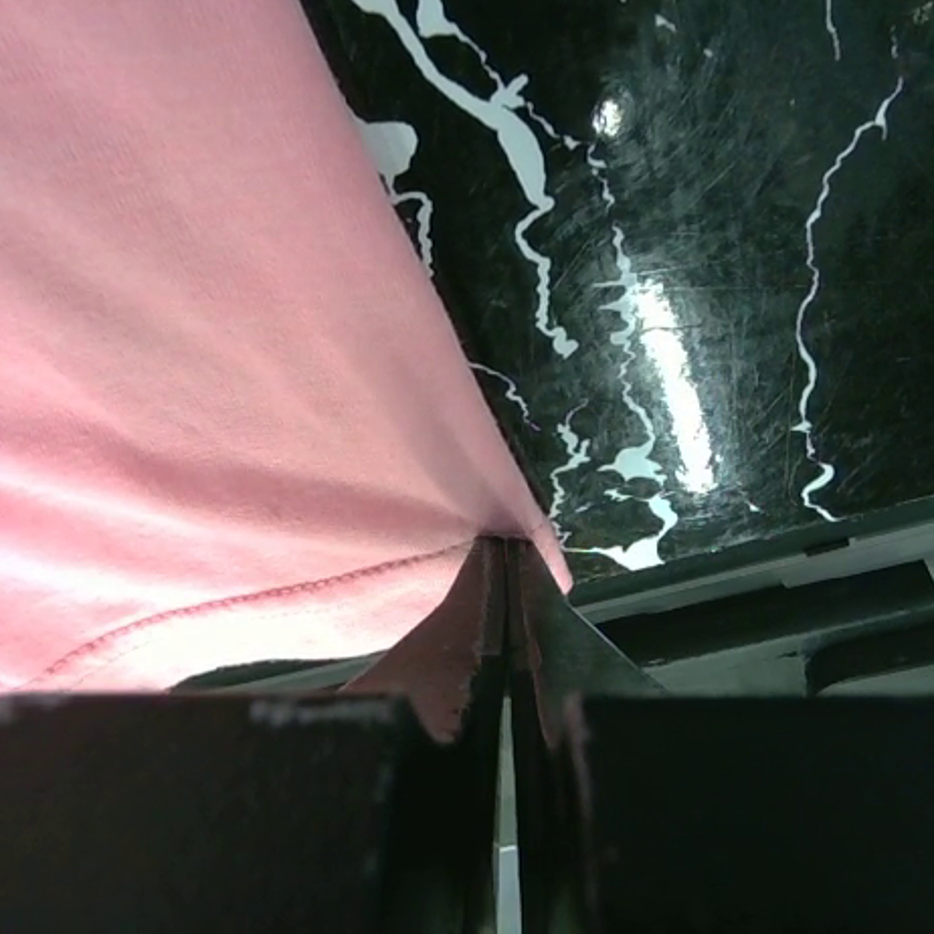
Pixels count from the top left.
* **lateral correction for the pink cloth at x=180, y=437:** left: 48 millimeters
